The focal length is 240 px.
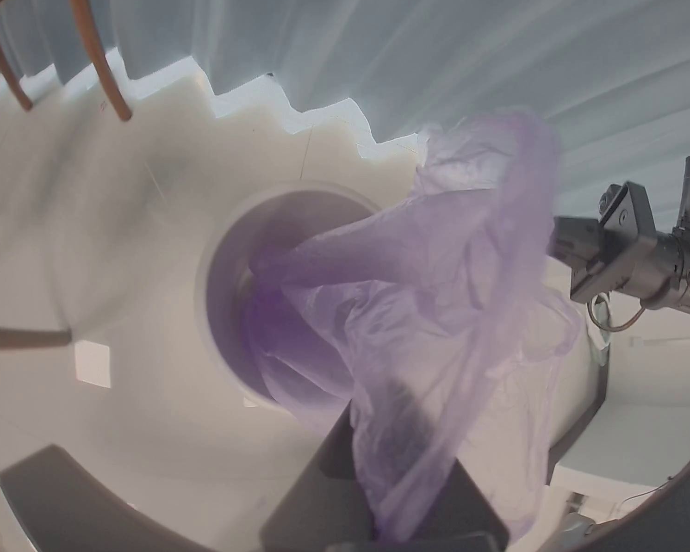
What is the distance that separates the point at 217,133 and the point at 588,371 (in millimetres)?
2281

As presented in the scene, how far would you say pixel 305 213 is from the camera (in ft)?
0.895

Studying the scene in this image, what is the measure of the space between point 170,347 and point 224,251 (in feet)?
0.929

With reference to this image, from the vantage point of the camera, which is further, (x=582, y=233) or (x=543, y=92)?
(x=543, y=92)

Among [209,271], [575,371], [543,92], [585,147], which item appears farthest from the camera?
[575,371]

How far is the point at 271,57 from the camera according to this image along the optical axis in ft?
1.238

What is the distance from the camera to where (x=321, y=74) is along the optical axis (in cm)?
34.3

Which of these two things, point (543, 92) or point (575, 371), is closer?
point (543, 92)

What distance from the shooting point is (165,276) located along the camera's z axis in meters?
0.369

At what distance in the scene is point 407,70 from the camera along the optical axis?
35.3 cm

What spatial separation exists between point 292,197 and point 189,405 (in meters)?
0.399

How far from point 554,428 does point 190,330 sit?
1.555m

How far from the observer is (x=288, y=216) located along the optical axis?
0.269 meters

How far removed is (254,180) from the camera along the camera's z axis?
443 millimetres

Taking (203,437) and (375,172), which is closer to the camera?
(203,437)

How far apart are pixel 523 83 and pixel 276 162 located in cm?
53.9

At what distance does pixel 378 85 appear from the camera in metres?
0.422

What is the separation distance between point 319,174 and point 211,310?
399mm

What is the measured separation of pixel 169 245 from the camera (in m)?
0.375

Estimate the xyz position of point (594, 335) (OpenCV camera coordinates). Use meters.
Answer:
(1.623, 0.436, 1.053)

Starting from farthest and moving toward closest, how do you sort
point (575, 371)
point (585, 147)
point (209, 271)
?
point (575, 371), point (585, 147), point (209, 271)

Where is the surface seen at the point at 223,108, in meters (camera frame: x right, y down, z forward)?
(-0.272, -0.349, 0.422)

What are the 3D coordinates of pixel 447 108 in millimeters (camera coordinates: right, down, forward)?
(234, -401, 458)
